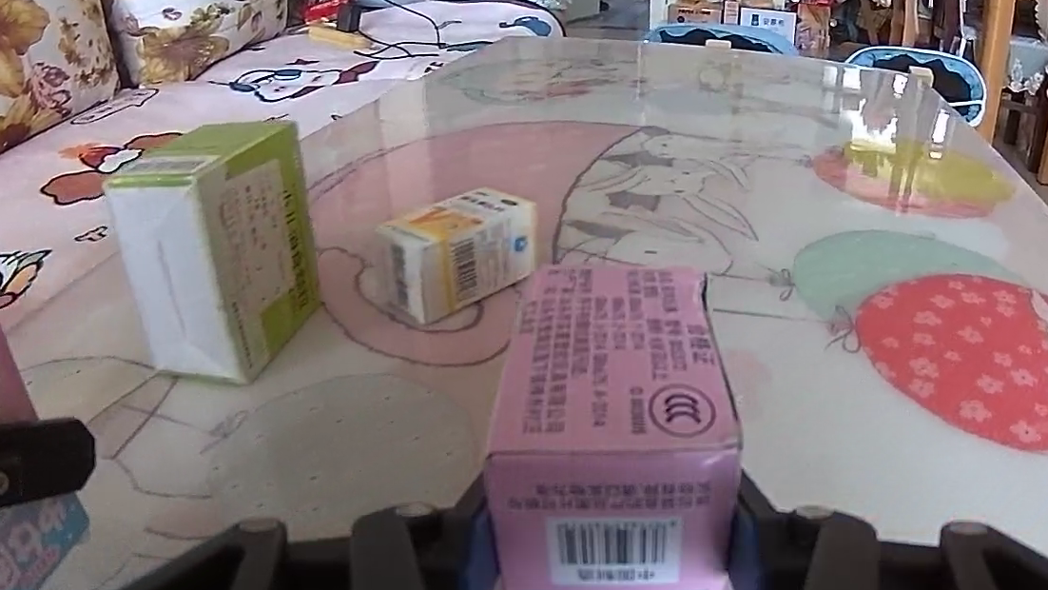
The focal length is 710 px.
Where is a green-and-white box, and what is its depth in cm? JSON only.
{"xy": [214, 256], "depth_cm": 19.8}
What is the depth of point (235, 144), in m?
0.209
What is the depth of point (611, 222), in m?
0.350
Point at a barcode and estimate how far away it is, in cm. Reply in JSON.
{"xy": [616, 548], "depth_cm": 10.8}
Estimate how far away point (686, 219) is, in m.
0.356
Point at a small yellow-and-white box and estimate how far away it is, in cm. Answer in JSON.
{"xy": [455, 256], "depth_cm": 25.9}
